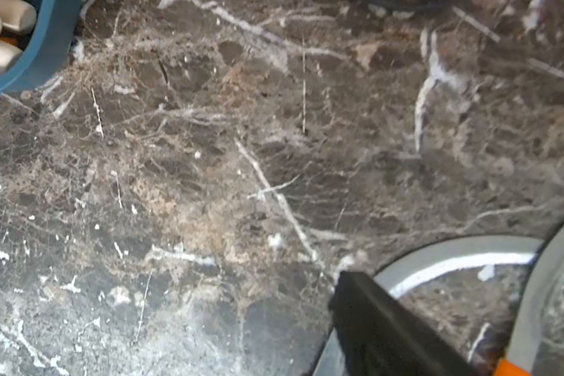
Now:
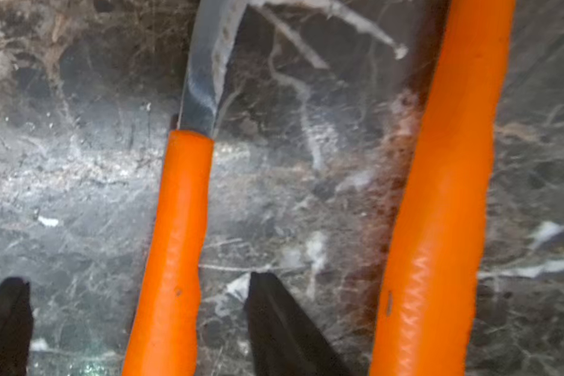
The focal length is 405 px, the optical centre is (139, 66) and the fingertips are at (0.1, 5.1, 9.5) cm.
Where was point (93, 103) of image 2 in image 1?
[259, 342]
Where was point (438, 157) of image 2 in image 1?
out of view
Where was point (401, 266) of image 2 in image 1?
out of view
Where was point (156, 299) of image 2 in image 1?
out of view
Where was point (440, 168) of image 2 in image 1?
out of view
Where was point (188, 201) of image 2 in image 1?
out of view
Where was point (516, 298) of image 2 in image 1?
out of view
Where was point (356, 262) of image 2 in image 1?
out of view
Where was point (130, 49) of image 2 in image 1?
[291, 321]
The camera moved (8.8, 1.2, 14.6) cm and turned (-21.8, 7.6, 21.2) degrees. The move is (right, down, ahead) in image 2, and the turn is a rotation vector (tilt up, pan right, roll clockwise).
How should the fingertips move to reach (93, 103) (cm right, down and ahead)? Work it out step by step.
In image 1: (259, 342)
Lens distortion: small
Corrected for the turn = (259, 342) rotated by (21.8, -7.6, -21.2) degrees = (241, 113)
Shift in x = 241 - 93 = 148 px
Pixels from centre = 241 - 139 = 102 px
Depth = (focal length * move right - pixels from centre * move ahead) / shift = (405 * 8.8 - 102 * 14.6) / 148 = (3564 - 1489.2) / 148 = 2074.8 / 148 = 14.0 cm
Right of the camera = (x - centre x) * depth / focal length = (93 - 139) * 14.0 / 405 = -1.6 cm
Down from the camera = (y - centre y) * depth / focal length = (103 - 66) * 14.0 / 405 = 1.3 cm
Offset = (right, down, depth) - fingertips = (-1.6, 1.3, 14.0) - (0.1, 5.1, 9.5) = (-1.7, -3.8, 4.5) cm
If I closed now, would that point be between the fingertips? no
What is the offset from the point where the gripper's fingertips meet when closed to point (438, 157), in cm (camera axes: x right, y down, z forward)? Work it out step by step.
In image 1: out of view, so can't triangulate
Depth ~ 12.5 cm
Right of the camera ~ 9.2 cm
Down from the camera ~ 2.6 cm
Offset = (right, down, depth) - fingertips = (9.2, 2.6, 12.5) - (0.1, 5.1, 9.5) = (9.1, -2.5, 3.0) cm
If I closed now, would that point be between the fingertips? no
